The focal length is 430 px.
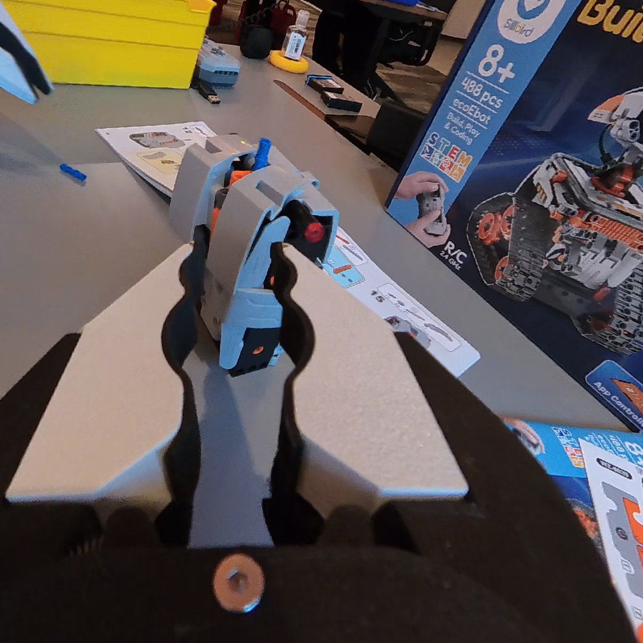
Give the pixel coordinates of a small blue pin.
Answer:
[72,172]

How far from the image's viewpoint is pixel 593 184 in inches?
12.47

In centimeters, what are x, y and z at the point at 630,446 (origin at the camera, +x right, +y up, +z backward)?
(18.9, -7.5, -32.6)

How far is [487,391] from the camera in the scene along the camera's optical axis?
1.049 feet

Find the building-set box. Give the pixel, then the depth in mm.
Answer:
(595, 185), 316 mm

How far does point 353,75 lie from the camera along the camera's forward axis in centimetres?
249.4

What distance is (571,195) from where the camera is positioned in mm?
327

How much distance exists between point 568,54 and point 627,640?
0.35m

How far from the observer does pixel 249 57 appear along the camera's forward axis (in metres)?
0.68

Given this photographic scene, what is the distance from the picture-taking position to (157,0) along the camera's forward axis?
396 millimetres

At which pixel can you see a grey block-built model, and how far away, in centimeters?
(249, 235), 16.5 centimeters

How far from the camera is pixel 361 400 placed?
8.2 cm

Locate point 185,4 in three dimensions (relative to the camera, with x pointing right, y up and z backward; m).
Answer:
(-0.150, 0.347, -0.417)

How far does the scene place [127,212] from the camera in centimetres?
30.3
